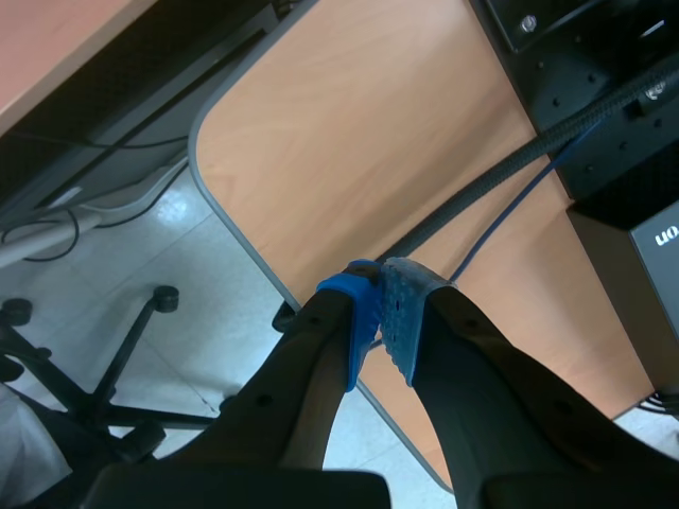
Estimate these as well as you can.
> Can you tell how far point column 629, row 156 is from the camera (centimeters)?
32.9
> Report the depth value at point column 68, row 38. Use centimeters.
30.0
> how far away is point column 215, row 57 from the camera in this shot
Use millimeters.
492
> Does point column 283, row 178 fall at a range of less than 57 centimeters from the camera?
yes
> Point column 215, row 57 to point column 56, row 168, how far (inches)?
8.9
